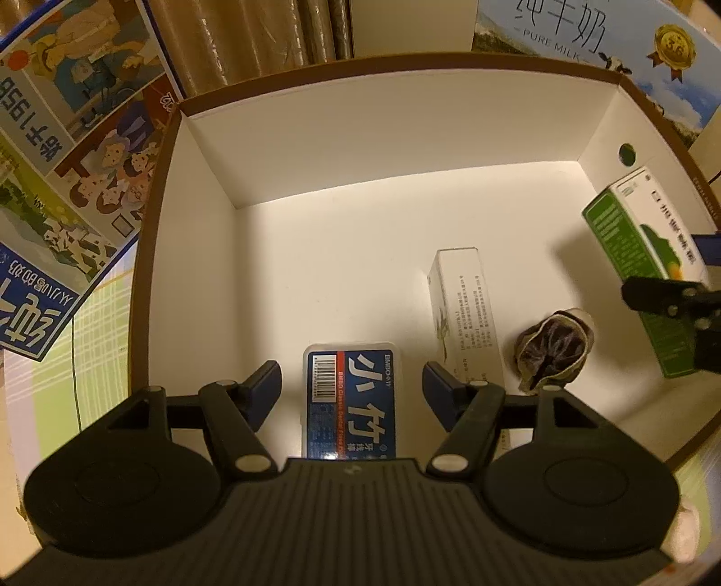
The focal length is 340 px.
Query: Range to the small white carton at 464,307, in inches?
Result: 7.2 inches
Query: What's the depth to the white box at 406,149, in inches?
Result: 9.5 inches
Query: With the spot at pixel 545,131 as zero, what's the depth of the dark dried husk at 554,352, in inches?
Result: -2.7 inches
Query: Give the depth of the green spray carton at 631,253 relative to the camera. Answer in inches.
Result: 5.2 inches
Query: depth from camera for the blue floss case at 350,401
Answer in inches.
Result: 6.9 inches
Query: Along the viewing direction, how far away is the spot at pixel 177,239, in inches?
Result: 6.1 inches
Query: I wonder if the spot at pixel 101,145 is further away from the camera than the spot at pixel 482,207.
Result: no
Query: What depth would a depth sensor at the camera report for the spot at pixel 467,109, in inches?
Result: 8.2 inches
